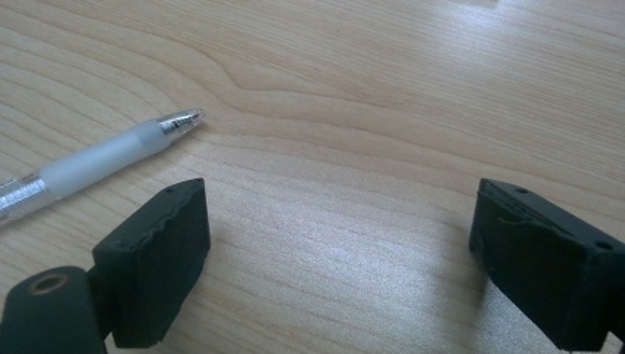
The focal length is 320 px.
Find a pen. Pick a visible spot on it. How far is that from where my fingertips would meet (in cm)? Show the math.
Where the fingertips would meet: pixel (337, 195), depth ≈ 11.2 cm
Pen: pixel (28, 193), depth ≈ 10.1 cm
Forward = object depth - fingertip depth = 10.1 - 11.2 = -1.1 cm
Right of the fingertips ≈ -9.9 cm
Down from the fingertips ≈ -0.1 cm
Total distance = √(forward² + right² + down²) = √((-1.1)² + (-9.9)² + (-0.1)²) = 10.0 cm
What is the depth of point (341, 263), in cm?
10.0
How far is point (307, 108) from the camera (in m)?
0.128
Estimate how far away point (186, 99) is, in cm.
13.0
